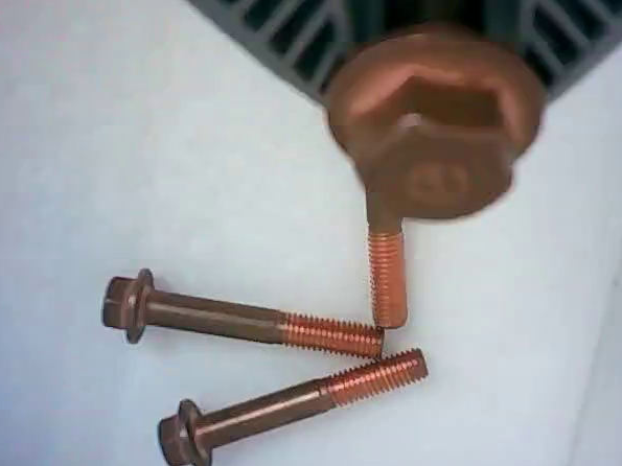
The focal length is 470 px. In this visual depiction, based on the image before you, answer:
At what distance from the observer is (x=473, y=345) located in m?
0.272

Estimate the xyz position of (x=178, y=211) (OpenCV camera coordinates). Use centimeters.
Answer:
(-7.5, -1.2, 26.7)

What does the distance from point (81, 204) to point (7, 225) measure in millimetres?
40

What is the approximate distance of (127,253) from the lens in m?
0.261

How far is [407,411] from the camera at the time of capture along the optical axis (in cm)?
26.6

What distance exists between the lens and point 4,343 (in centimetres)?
25.1

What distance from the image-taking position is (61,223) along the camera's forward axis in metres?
0.258

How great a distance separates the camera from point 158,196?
0.873 feet

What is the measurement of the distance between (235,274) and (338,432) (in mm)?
101

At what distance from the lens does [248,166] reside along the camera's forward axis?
272 mm

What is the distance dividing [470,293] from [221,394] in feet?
0.492

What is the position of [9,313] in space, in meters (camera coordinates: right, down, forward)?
(-0.160, 0.043, 0.252)

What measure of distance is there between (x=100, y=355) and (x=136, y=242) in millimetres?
62

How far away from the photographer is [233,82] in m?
0.274
